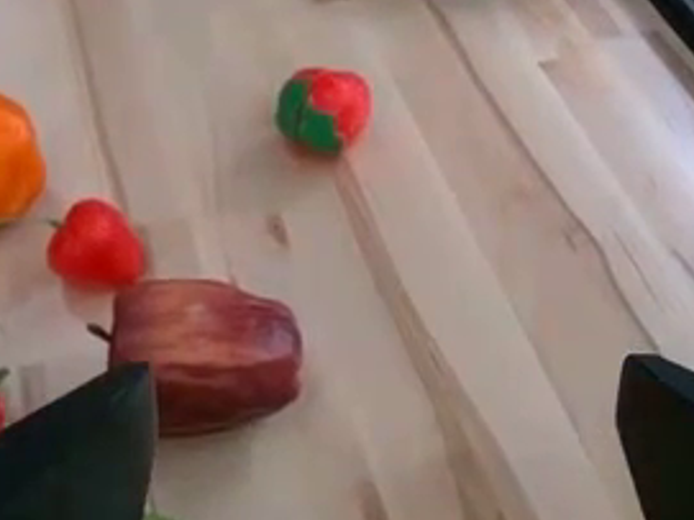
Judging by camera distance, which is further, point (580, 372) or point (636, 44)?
point (636, 44)

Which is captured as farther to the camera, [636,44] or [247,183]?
[636,44]

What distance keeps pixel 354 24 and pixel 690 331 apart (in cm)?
26.2

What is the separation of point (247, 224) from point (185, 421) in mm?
126

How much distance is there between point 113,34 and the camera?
1.608 ft

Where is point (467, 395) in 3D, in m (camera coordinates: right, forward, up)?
(0.052, 0.361, -0.059)

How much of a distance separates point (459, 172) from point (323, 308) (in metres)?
0.111

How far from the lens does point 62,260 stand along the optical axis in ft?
1.195

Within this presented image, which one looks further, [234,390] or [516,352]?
[516,352]

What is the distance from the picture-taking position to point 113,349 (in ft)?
0.999

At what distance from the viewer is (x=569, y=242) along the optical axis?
16.35 inches

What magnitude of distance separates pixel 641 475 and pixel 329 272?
11.76 inches

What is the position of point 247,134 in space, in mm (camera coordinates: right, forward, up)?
(-54, 447, 67)

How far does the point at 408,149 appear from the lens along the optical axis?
44.7 cm

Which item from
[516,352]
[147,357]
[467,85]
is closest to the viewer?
[147,357]

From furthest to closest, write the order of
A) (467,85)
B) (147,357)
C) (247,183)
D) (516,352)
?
(467,85), (247,183), (516,352), (147,357)

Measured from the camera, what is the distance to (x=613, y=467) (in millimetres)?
346

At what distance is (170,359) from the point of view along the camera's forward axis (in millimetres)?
300

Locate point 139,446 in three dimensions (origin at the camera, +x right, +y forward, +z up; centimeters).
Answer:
(-2.4, 9.8, -2.2)

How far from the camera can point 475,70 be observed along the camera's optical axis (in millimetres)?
487

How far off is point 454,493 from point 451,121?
0.211 metres

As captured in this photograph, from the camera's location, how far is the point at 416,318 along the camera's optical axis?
0.383 meters

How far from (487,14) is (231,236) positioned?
230 mm
